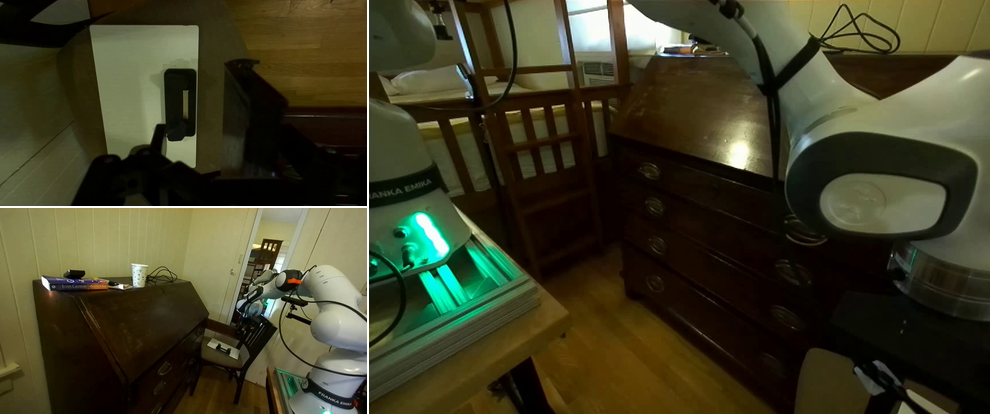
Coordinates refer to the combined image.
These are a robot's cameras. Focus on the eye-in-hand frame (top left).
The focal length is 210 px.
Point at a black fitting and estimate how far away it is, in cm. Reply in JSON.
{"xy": [174, 83], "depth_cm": 38.1}
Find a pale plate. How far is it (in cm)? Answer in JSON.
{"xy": [129, 71], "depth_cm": 39.8}
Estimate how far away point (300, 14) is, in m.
0.76
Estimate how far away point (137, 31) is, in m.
0.37
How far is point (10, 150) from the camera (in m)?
0.46
